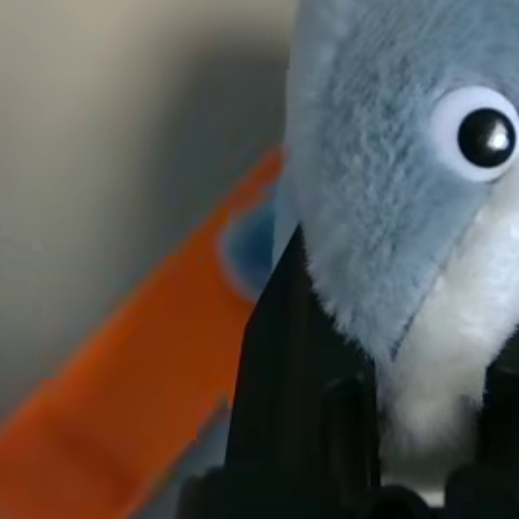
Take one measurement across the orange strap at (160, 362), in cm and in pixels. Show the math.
Real size ≈ 2.4 cm
Opposite edges: (111, 321), (217, 410)
Size in the image = √((217 − 111)² + (410 − 321)²) = 138 px
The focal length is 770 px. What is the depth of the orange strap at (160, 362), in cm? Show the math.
Depth = focal length × real size / size in the image = 770 × 2.4 / 138 = 13.4 cm
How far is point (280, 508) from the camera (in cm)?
6.3
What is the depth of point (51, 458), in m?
0.122
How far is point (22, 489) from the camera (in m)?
0.120
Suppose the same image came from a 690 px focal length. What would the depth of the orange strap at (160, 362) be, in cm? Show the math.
Depth = focal length × real size / size in the image = 690 × 2.4 / 138 = 12.0 cm
